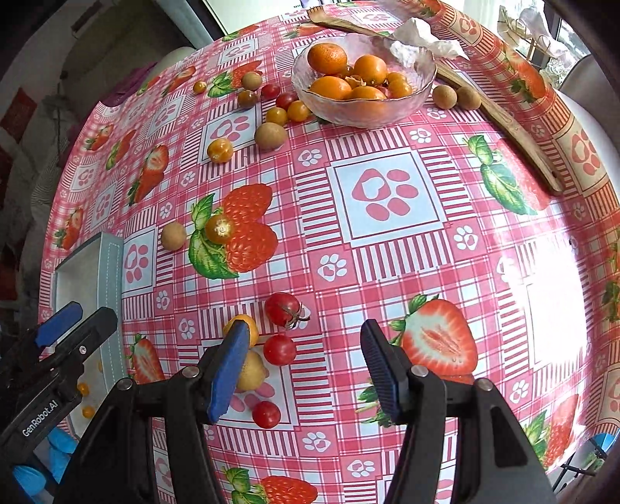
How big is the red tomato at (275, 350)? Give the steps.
Physical size ≈ 2.1 cm
Opposite edges: (263, 354), (296, 345)
Apparent size = √((296 − 263)² + (354 − 345)²) = 34 px
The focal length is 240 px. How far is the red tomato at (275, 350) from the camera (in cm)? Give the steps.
Distance from the camera = focal length × physical size ÷ apparent size = 240 × 2.1 ÷ 34 = 14.8 cm
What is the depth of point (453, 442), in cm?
10.7
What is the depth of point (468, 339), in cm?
12.3
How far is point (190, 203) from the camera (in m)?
0.206
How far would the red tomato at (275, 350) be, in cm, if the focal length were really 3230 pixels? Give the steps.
Distance from the camera = focal length × physical size ÷ apparent size = 3230 × 2.1 ÷ 34 = 199.5 cm
